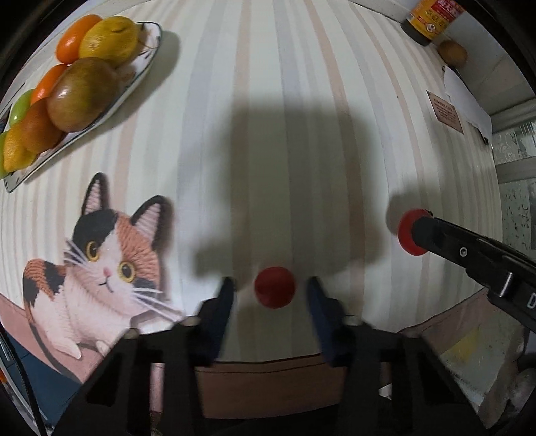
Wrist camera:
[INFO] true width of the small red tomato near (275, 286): 2.6 cm
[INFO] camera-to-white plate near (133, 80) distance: 9.8 cm
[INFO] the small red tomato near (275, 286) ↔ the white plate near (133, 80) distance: 18.0 cm
